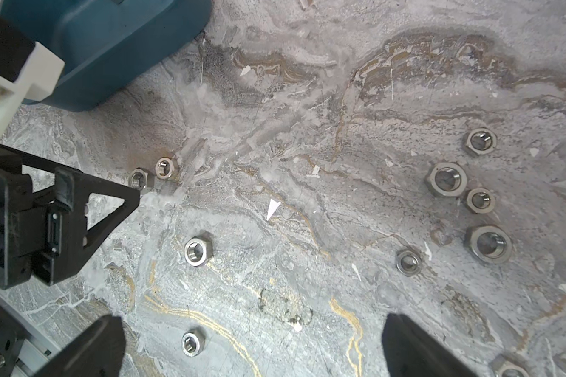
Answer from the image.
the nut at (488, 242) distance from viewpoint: 20.6 cm
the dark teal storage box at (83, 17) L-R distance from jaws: left by 23.2 cm
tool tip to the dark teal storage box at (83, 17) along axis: 35.7 cm
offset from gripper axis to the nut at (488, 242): right by 16.8 cm; down by 5.0 cm
